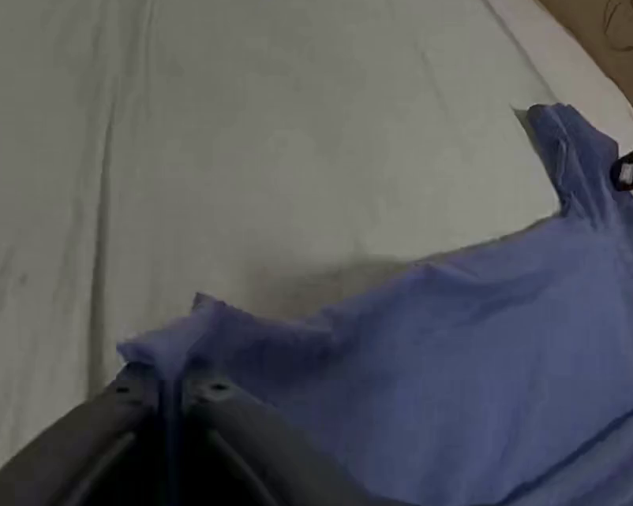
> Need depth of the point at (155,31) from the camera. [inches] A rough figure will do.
approximately 12 inches
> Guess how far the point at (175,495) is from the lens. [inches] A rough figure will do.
approximately 4 inches
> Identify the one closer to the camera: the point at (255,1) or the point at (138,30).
the point at (138,30)
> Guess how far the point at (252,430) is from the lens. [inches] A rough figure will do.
approximately 3 inches
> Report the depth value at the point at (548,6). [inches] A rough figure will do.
approximately 33 inches
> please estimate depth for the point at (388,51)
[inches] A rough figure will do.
approximately 16 inches
